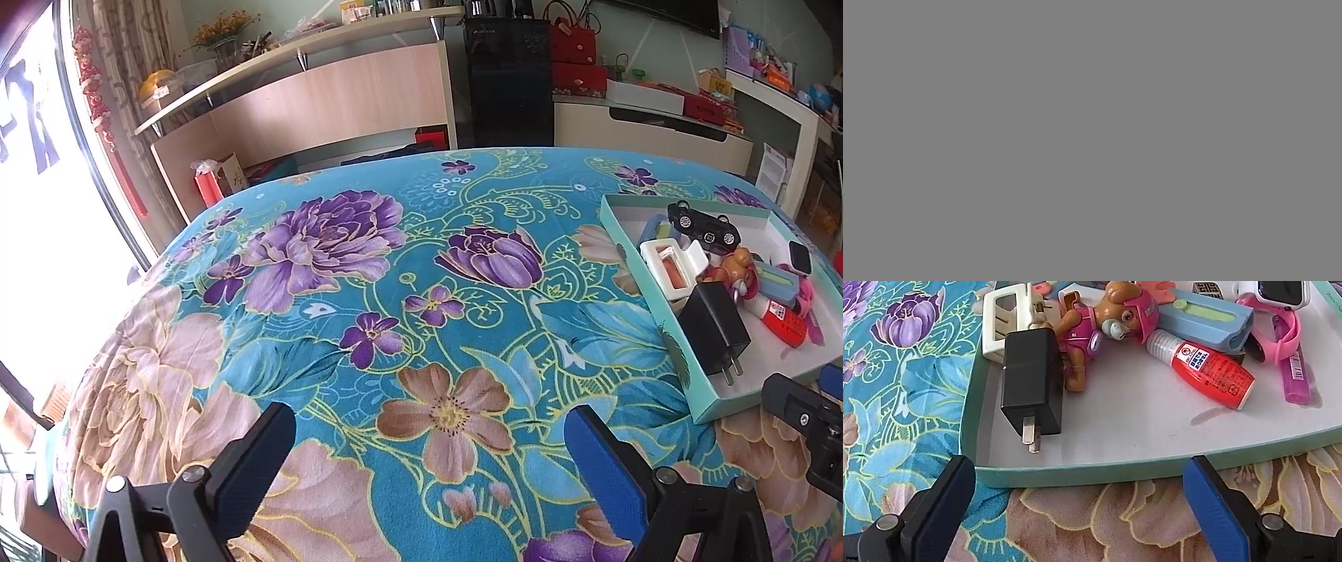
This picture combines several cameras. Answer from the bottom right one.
Planning a pinch grasp on the red-labelled bottle at (x=1210, y=371): how wide is it?
[1] 1.0 inches
[2] 0.6 inches
[1] 1.0 inches
Find the distance between the red-labelled bottle at (x=1210, y=371) and the cream plastic holder at (x=1003, y=318).
[1] 8.6 inches
[2] 5.5 inches
[3] 3.5 inches
[4] 2.2 inches
[2] 5.5 inches
I need the actual distance from the white smartwatch at (x=1277, y=285) to the pink lighter at (x=1298, y=376), not the on-screen one.
[1] 2.6 inches
[2] 0.6 inches
[3] 1.3 inches
[4] 5.3 inches
[1] 2.6 inches
